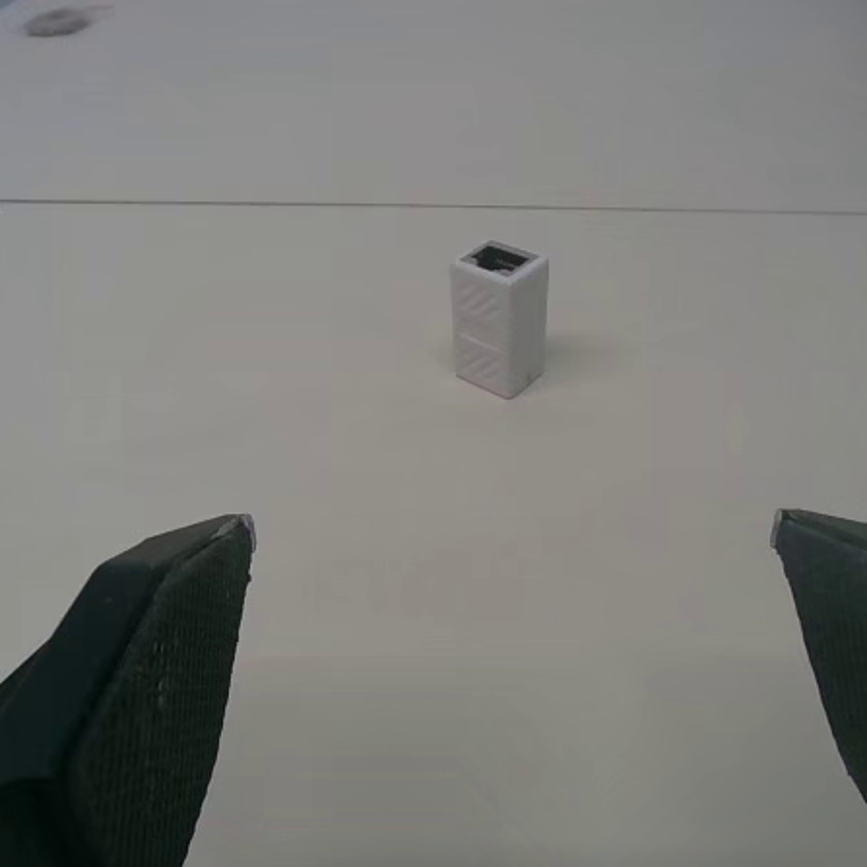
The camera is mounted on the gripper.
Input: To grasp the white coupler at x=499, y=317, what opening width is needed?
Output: 2.6 centimetres
